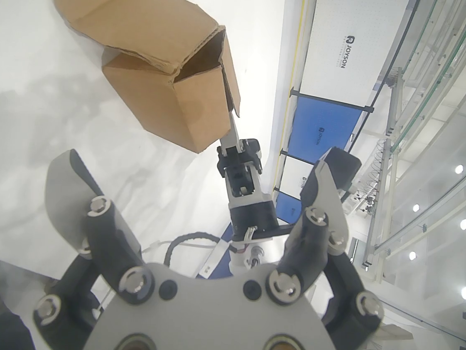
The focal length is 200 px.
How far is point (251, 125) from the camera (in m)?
0.524
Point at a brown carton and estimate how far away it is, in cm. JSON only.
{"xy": [172, 72], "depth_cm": 13.2}
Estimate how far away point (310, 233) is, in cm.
7.6
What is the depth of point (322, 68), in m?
2.783
